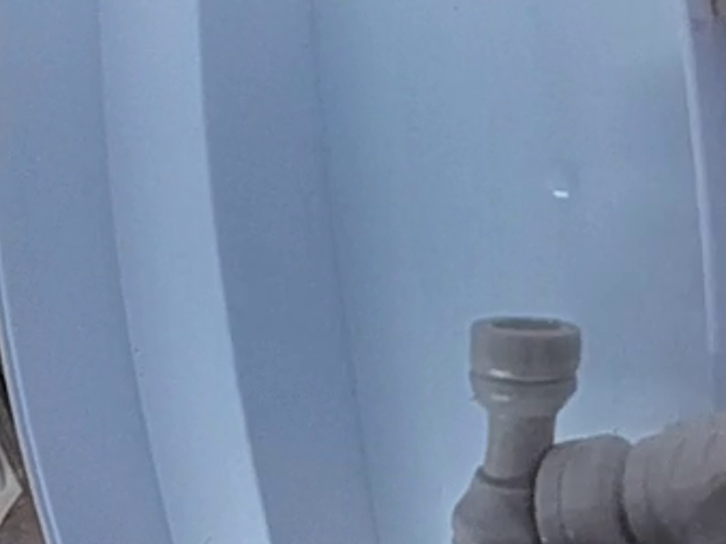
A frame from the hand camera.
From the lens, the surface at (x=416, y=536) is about 14.8 centimetres away.
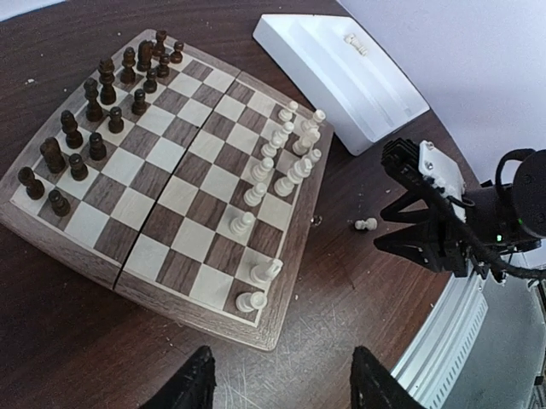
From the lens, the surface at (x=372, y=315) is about 31.7 centimetres away.
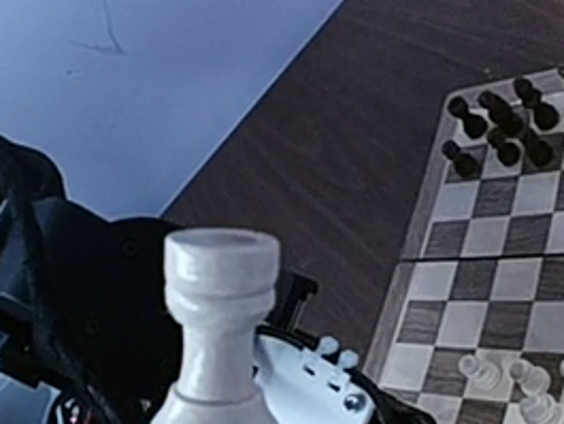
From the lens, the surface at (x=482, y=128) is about 49.1 centimetres away.
